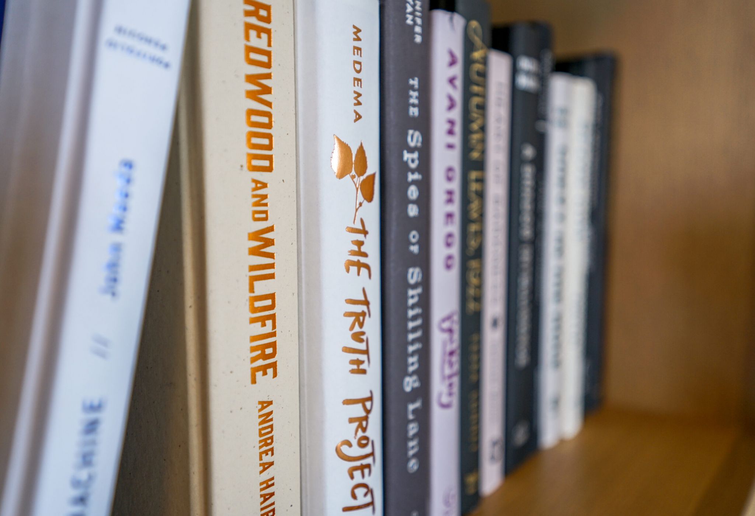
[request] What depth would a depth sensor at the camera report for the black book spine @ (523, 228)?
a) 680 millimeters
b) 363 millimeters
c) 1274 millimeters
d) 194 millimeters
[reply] b)
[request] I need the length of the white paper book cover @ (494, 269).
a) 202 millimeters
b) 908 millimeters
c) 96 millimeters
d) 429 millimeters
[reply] a)
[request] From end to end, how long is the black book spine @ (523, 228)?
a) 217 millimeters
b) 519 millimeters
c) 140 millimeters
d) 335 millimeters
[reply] a)
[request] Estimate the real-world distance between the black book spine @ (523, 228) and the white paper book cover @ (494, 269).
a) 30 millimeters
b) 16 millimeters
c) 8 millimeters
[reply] a)
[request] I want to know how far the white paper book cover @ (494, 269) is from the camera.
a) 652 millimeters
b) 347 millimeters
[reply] b)
